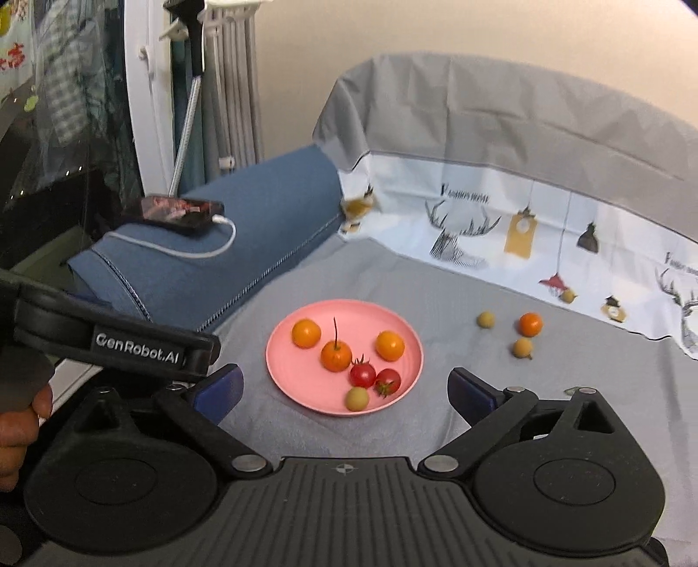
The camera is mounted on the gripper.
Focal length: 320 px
Input: Need depth of pixel [347, 127] from the camera.
Output: About 0.711 meters.
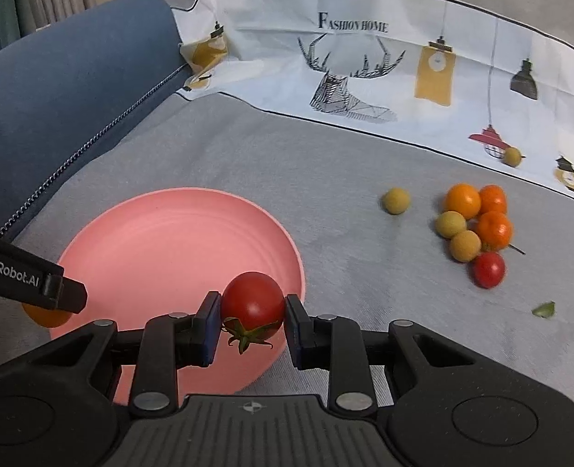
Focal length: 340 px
Input: Need depth of pixel [204, 187] from the camera.
Output: About 0.346 meters.
